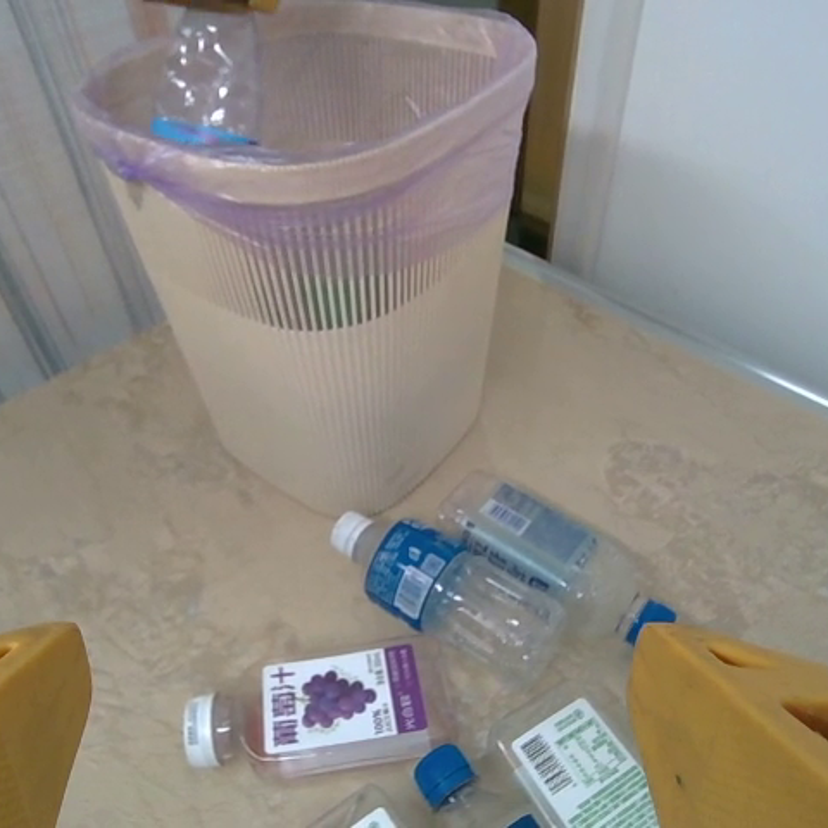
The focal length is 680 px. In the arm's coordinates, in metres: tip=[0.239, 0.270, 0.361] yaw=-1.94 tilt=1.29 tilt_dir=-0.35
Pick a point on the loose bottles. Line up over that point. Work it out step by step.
Loose bottles: at (470, 587)
Spot straight below the gripper: below the image
Gap right in the image ≈ 0.046 m
Gap up in the image ≈ 0.191 m
Image right, in the arm's axes = (cos(yaw), sin(yaw)) = (cos(-1.94), sin(-1.94)) = (-0.361, -0.933)
Image up, in the arm's axes = (-sin(yaw), cos(yaw)) = (0.933, -0.361)
Move = gap right × image right + gap up × image up = 0.046 × (-0.361, -0.933) + 0.191 × (0.933, -0.361) = (0.162, -0.112) m
Goal = tip + move = (0.239, 0.270) + (0.162, -0.112) = (0.401, 0.158) m
Length of the move = √(0.162² + (-0.112)²) = 0.197 m
Lined up to begin with (within 0.02 m)? 0.197 ≥ 0.02, so no
